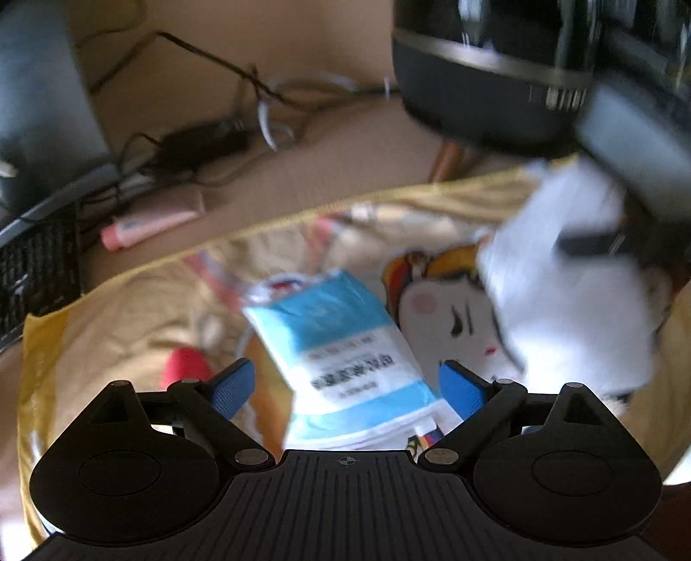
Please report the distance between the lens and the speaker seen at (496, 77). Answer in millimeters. 183 mm or so.
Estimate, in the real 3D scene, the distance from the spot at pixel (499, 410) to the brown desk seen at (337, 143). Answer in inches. approx 14 in
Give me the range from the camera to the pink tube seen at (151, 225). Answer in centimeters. About 28 cm.
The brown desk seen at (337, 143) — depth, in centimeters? Its depth is about 35 cm.
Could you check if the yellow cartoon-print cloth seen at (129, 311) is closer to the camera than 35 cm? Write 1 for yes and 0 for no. 1
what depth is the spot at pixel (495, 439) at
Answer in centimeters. Somewhere near 7 cm.
